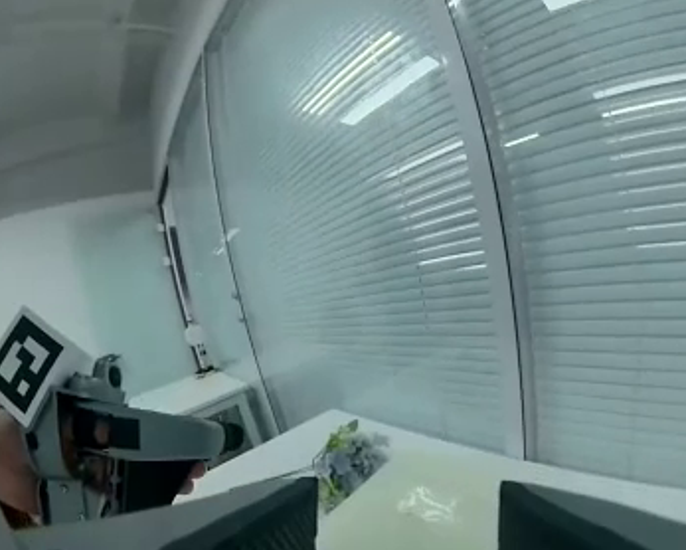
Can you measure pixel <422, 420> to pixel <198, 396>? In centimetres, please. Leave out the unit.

120.7

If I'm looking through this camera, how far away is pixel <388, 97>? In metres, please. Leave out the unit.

0.502

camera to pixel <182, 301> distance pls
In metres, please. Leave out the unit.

2.721

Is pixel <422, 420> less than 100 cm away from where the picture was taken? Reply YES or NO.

YES

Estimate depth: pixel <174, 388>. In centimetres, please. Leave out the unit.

158.4

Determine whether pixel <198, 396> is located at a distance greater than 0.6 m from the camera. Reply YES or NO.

YES

